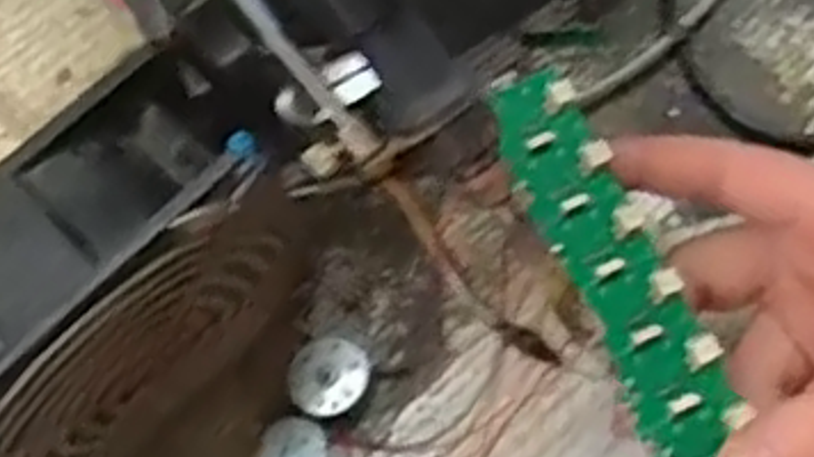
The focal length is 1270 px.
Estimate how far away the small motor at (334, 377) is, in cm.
37.7
